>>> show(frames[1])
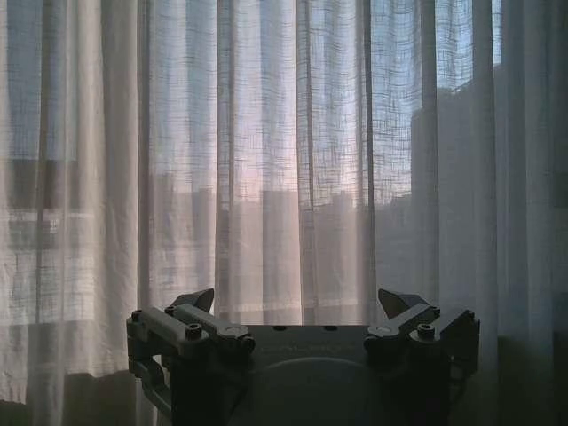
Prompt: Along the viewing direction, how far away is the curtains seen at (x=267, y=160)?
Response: Somewhere near 85.4 centimeters.

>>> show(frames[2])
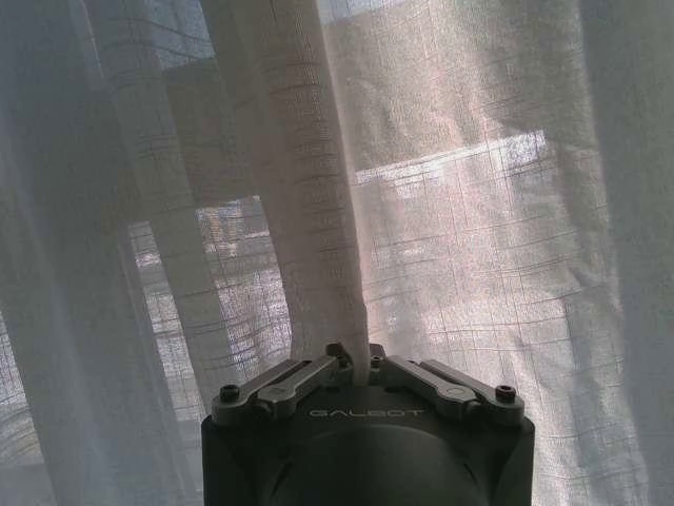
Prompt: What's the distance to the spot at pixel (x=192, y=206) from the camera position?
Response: That's 22.0 centimeters.

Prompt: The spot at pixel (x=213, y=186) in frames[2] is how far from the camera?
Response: The camera is 21.4 centimeters from the spot at pixel (x=213, y=186) in frames[2].

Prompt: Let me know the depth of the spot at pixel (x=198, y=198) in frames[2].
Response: 21.8 centimeters.

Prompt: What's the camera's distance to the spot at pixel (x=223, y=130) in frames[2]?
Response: The camera is 21.1 centimeters from the spot at pixel (x=223, y=130) in frames[2].

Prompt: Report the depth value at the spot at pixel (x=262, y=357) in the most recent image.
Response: Depth: 23.1 centimeters.

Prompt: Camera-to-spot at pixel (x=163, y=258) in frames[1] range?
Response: Maybe 80.8 centimeters.

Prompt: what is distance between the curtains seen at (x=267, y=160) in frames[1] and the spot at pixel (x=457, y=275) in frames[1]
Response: Somewhere around 57.7 centimeters.

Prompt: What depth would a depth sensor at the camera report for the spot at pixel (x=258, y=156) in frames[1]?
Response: The spot at pixel (x=258, y=156) in frames[1] sits about 85.0 centimeters away.

